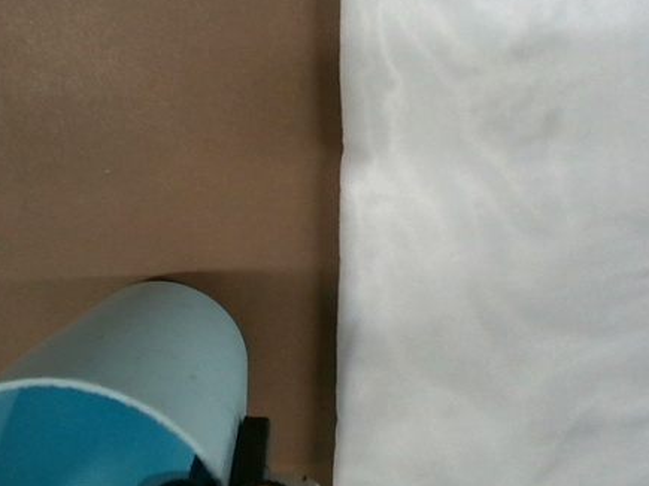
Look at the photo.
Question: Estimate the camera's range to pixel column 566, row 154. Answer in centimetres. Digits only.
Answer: 19.1

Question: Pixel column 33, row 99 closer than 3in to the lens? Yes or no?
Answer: no

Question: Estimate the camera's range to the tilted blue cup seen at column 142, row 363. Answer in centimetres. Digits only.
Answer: 12.4

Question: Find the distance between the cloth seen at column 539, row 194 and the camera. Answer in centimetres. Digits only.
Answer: 19.3

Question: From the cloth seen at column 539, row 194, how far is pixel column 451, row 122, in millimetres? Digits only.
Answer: 38

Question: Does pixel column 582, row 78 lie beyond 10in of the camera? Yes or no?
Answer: no

